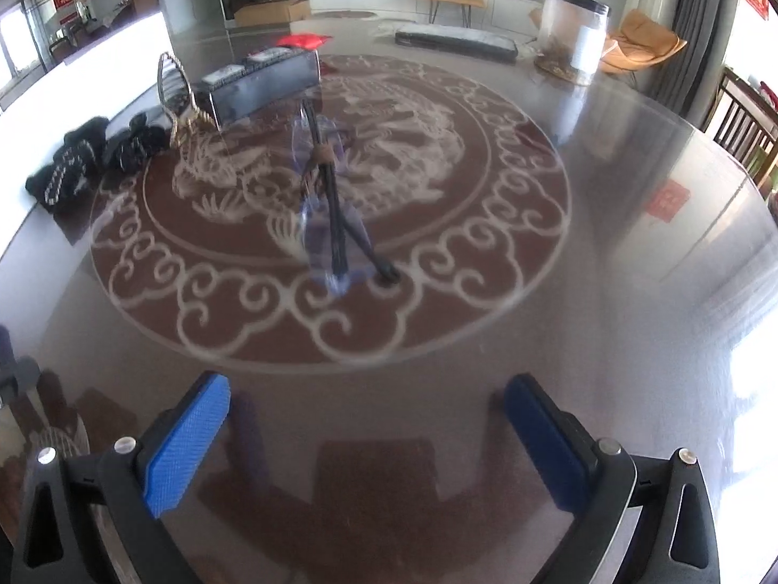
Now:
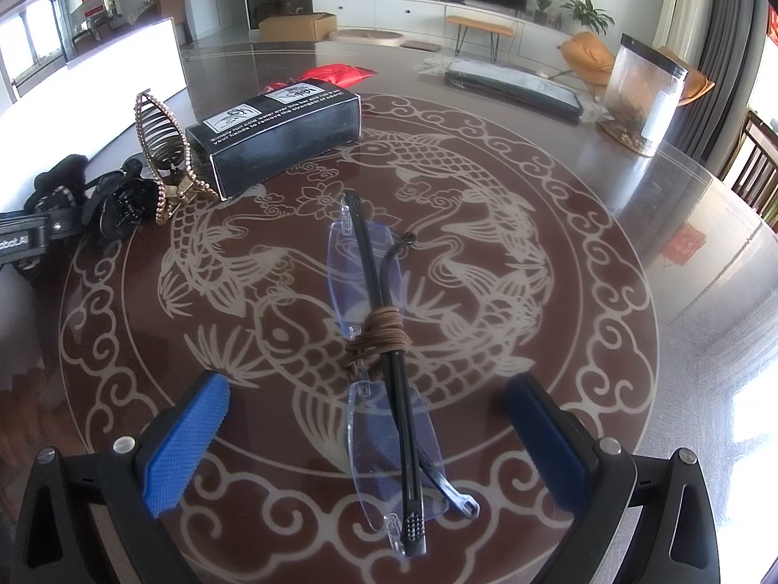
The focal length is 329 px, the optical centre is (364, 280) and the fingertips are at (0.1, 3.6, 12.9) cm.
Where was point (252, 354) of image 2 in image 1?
[240, 202]
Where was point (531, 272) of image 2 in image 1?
[445, 145]
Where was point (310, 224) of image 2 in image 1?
[281, 132]
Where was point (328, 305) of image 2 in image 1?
[293, 170]
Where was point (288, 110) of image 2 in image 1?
[264, 64]
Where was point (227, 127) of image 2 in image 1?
[220, 78]
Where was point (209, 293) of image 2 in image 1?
[210, 178]
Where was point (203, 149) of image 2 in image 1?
[204, 94]
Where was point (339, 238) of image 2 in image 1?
[300, 132]
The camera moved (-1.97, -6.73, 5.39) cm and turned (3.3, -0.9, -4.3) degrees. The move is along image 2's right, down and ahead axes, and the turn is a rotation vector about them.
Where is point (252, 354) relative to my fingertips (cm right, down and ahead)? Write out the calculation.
In image 1: (240, 202)
Lens distortion: small
With the camera's turn undone = (240, 202) rotated by (-3.3, 0.9, 4.3) degrees = (253, 213)
Parallax in y = 213 - 354 = -141 px
Pixels from centre = 213 - 280 = -67 px
Depth = (focal length · move down - pixels from centre · move ahead) / parallax = (329 · (-6.73) - (-67) · 5.39) / (-141) = (-2214.17 - (-361.13)) / (-141) = -1853.04 / (-141) = 13.1 cm
Right of the camera ≈ -4.7 cm
Down from the camera ≈ 3.1 cm
From the fingertips = (right, down, depth) - fingertips = (-4.7, 3.1, 13.1) - (0.1, 3.6, 12.9) = (-4.8, -0.5, 0.2) cm
Would the fingertips close on that exact spot? maybe
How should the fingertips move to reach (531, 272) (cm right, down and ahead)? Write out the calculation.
In image 1: (445, 145)
Lens distortion: too large to triangulate
Depth by eye ≈ 14.5 cm
Right of the camera ≈ 8.1 cm
Down from the camera ≈ -0.4 cm
From the fingertips = (right, down, depth) - fingertips = (8.1, -0.4, 14.5) - (0.1, 3.6, 12.9) = (8.0, -4.0, 1.6) cm
Would the fingertips close on that exact spot? no
